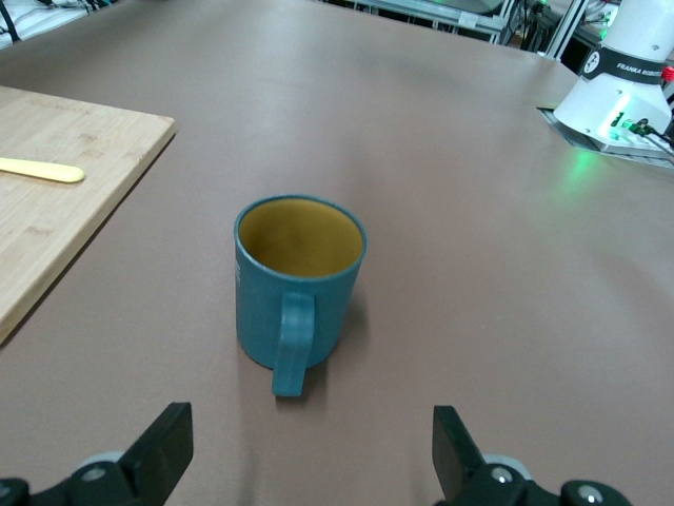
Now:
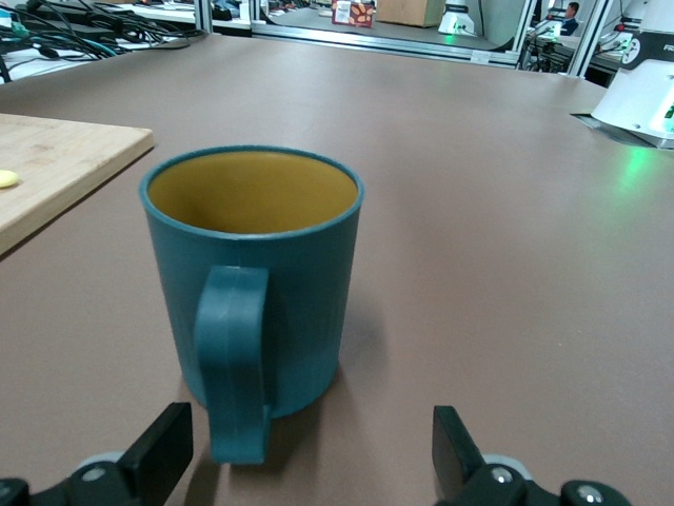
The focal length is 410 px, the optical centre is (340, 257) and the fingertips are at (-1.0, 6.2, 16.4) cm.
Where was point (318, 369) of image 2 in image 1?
[329, 341]
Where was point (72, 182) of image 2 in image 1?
[125, 177]
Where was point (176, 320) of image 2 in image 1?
[248, 315]
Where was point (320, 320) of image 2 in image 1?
[336, 315]
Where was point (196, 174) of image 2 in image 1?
[263, 216]
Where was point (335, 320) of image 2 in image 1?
[342, 315]
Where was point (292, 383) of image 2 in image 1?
[315, 350]
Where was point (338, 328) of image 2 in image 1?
[342, 318]
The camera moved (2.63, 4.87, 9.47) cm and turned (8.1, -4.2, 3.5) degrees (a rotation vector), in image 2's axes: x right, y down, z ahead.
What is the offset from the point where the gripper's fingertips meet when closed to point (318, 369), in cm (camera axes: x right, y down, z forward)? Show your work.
Match in image 1: (329, 341)
Lens distortion: small
With the camera's turn undone = (329, 341) rotated by (-8.1, 4.2, -3.5) degrees = (366, 403)
Shift in x = 366 - 318 = 48 px
Pixels from centre = 366 - 340 = 26 px
Depth = (focal length × move right - pixels from centre × move ahead) / shift = (410 × 2.63 - 26 × 9.47) / 48 = (1078.3 - 246.22) / 48 = 832.08 / 48 = 17.3 cm
Right of the camera = (x - centre x) × depth / focal length = (318 - 340) × 17.3 / 410 = -0.9 cm
Down from the camera = (y - centre y) × depth / focal length = (369 - 257) × 17.3 / 410 = 4.7 cm
Offset = (right, down, depth) - fingertips = (-0.9, 4.7, 17.3) - (-1.0, 6.2, 16.4) = (0.1, -1.5, 0.9) cm
If I closed now, would that point be between the fingertips? maybe
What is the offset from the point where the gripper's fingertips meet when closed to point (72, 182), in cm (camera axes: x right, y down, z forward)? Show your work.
Match in image 1: (125, 177)
Lens distortion: small
With the camera's turn undone = (125, 177) rotated by (-8.1, 4.2, -3.5) degrees = (162, 249)
Shift in x = 162 - 72 = 90 px
Pixels from centre = 162 - 340 = -178 px
Depth = (focal length × move right - pixels from centre × move ahead) / shift = (410 × 2.63 - (-178) × 9.47) / 90 = (1078.3 - (-1685.66)) / 90 = 2763.96 / 90 = 30.7 cm
Right of the camera ≈ -20.3 cm
Down from the camera ≈ -5.7 cm
Offset = (right, down, depth) - fingertips = (-20.3, -5.7, 30.7) - (-1.0, 6.2, 16.4) = (-19.3, -11.9, 14.3) cm
If I closed now, would that point be between the fingertips? no
